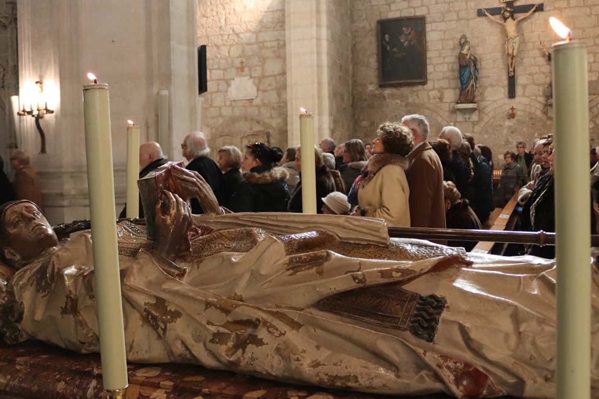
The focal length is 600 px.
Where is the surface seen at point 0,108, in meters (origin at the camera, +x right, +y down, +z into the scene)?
(-3.53, -1.08, 7.07)

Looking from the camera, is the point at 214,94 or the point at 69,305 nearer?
the point at 69,305

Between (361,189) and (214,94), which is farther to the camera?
(214,94)

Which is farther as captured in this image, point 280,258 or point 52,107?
point 52,107

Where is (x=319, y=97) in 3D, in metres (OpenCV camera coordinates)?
(0.40, -2.06, 12.14)

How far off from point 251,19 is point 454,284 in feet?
40.4

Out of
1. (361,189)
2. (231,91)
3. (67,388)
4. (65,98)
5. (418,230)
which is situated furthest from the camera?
(231,91)

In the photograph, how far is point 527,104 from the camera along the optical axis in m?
12.6

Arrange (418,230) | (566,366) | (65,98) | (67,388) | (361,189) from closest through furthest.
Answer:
(566,366) → (67,388) → (418,230) → (361,189) → (65,98)

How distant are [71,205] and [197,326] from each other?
465cm

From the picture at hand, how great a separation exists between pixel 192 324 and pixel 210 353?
0.32ft

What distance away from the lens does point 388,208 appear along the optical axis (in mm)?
3279

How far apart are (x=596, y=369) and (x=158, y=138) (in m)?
5.16

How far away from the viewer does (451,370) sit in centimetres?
138

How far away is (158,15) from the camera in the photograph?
19.2ft

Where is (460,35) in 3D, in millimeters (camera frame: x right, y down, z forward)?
(3481, -3543, 13014)

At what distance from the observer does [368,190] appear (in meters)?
3.32

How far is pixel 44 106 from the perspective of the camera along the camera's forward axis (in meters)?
5.93

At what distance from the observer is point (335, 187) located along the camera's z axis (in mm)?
4615

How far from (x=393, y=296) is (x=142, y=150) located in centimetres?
340

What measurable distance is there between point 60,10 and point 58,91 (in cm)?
76

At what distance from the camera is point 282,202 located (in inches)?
170

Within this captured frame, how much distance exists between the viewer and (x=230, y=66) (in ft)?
43.9
